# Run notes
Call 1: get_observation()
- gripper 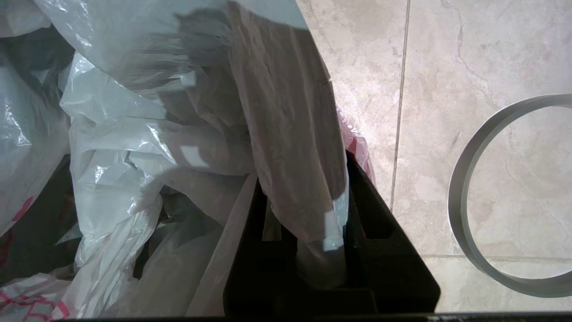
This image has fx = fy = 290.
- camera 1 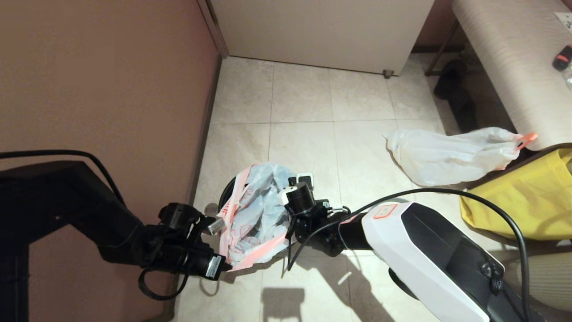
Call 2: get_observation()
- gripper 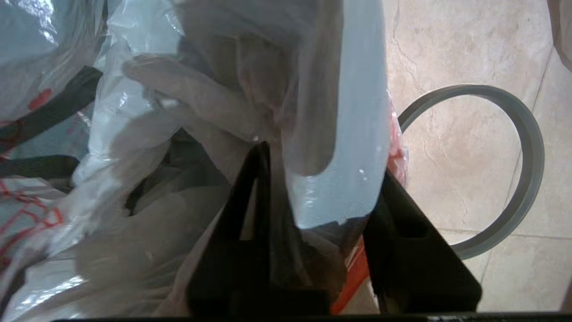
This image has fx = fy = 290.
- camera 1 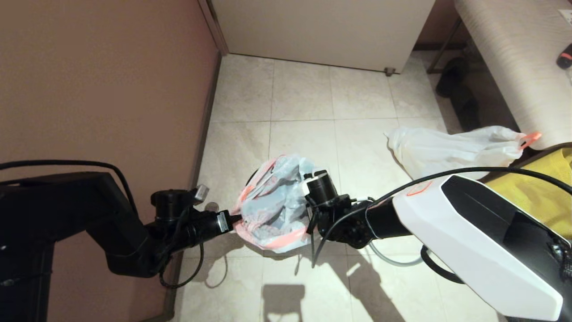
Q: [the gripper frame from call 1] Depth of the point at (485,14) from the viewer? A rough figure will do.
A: Looks like 30 centimeters.
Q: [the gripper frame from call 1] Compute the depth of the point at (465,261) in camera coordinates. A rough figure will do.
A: Close to 35 centimeters.
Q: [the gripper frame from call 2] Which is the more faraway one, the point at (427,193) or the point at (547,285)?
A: The point at (547,285) is the more distant one.
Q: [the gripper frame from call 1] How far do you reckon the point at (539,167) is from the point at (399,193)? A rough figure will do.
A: 18 centimeters
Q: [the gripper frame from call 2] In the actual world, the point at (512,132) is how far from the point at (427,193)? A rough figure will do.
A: About 15 centimeters.
